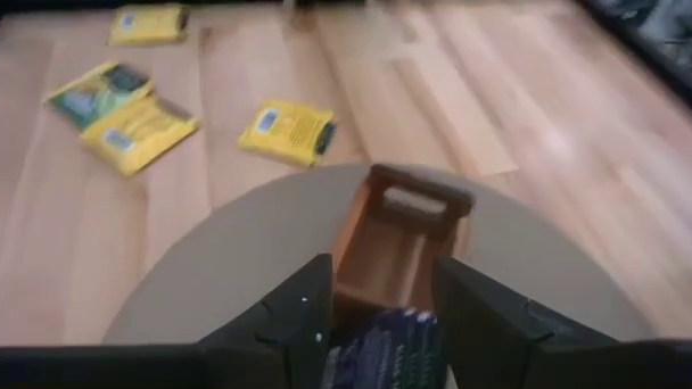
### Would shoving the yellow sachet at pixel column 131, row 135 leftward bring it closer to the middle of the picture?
No

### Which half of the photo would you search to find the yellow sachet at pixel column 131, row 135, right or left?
Left

